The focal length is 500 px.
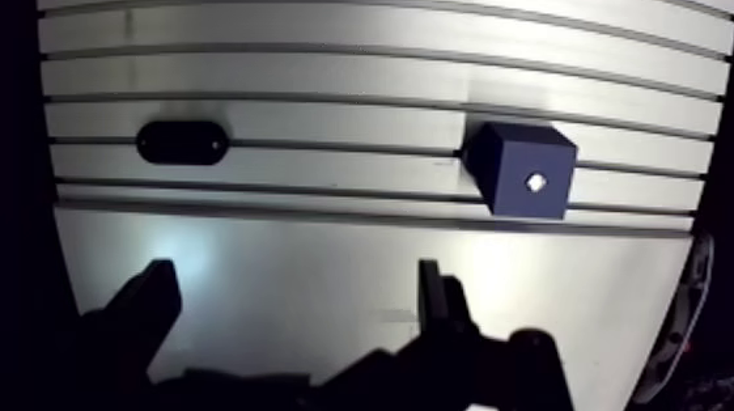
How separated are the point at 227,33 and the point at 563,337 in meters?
0.533

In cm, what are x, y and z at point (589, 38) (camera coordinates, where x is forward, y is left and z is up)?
(45.8, -22.6, 17.2)

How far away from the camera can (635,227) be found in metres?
0.543

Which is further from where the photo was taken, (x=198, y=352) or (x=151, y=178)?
(x=198, y=352)

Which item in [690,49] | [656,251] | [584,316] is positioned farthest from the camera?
[584,316]

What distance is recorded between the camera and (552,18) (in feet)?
1.499

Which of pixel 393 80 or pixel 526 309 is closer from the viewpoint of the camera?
pixel 393 80

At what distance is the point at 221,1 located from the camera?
45.3cm

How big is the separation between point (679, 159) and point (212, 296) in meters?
0.579

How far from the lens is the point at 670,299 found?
1.874 ft

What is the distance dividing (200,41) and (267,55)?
72 millimetres

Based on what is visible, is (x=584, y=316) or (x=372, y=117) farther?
(x=584, y=316)

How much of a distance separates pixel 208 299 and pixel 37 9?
401 millimetres

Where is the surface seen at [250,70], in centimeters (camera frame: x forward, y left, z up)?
(47.7, 11.6, 13.4)

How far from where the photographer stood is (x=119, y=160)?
51.6cm

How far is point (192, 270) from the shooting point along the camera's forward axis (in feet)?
1.827

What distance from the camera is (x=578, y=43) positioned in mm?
461

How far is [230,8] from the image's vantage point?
0.452 m

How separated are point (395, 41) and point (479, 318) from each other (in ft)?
1.095

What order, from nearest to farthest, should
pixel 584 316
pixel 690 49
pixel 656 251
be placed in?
1. pixel 690 49
2. pixel 656 251
3. pixel 584 316

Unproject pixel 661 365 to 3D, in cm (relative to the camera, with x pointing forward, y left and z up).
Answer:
(61.0, -42.6, -23.3)

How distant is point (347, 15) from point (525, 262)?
1.087ft

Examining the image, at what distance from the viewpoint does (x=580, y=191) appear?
525mm
